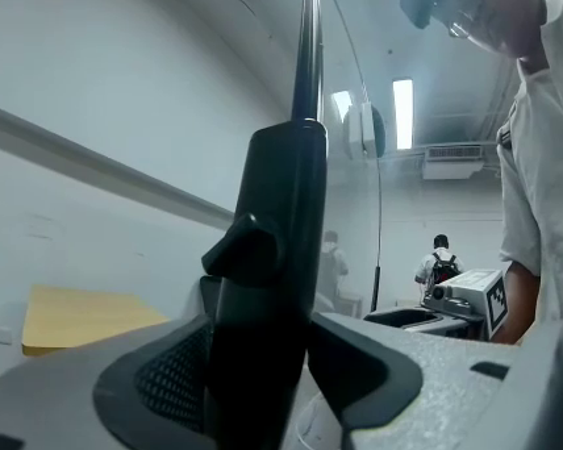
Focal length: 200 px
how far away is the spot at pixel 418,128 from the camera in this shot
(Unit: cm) 259
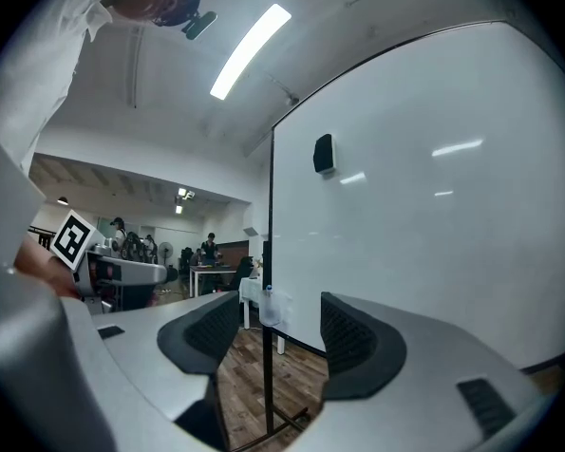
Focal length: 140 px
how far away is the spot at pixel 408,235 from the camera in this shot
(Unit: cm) 23
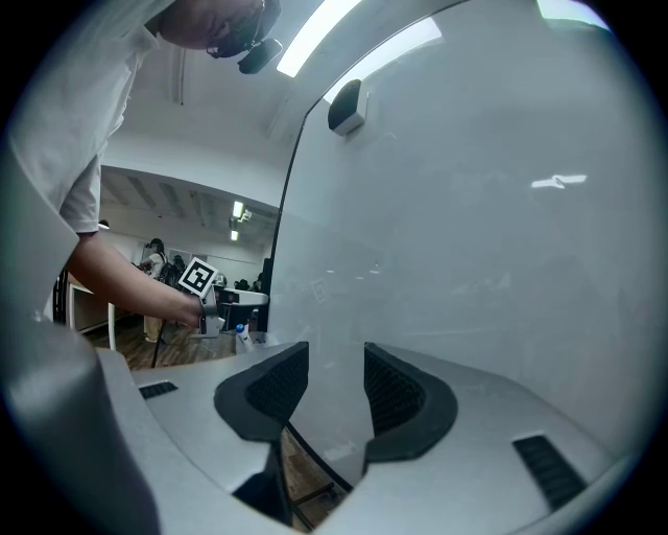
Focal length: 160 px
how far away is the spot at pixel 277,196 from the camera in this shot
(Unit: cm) 207
